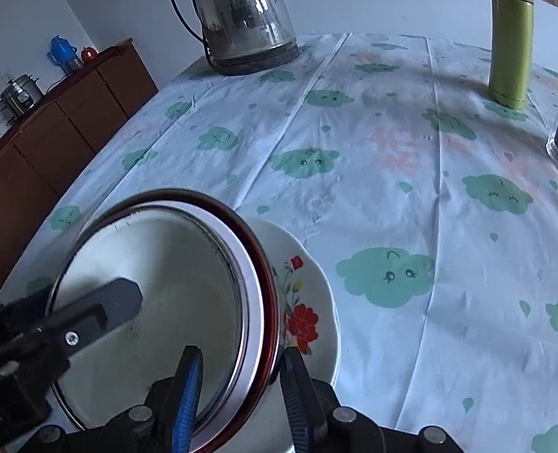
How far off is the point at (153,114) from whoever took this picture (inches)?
About 18.6 in.
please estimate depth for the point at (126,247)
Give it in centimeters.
Looks like 14.0 cm.
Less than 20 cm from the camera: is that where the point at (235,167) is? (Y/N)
N
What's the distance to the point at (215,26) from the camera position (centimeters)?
About 45.4 cm.
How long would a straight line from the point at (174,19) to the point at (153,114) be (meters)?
Best guess: 1.753 m.
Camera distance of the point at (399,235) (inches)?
That's 8.6 in.
